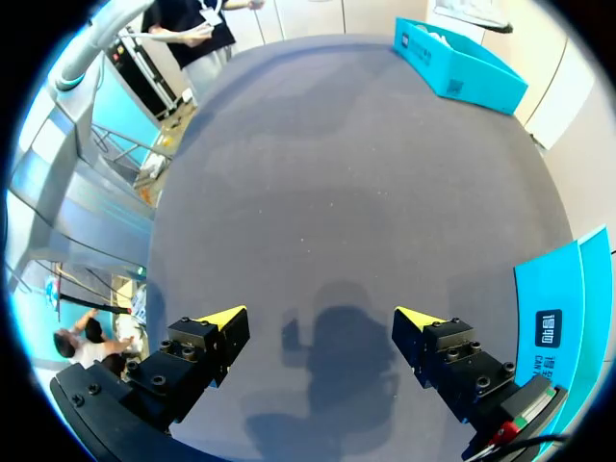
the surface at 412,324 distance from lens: 3 in
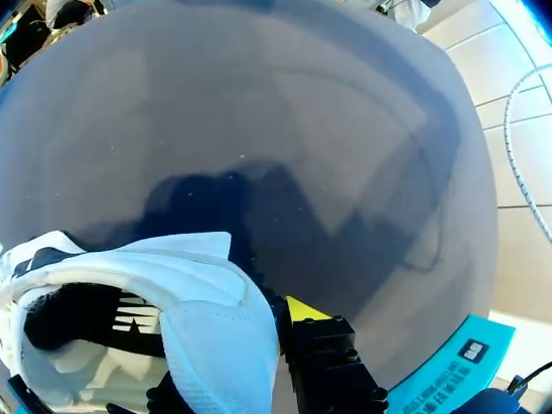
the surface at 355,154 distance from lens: 8 in
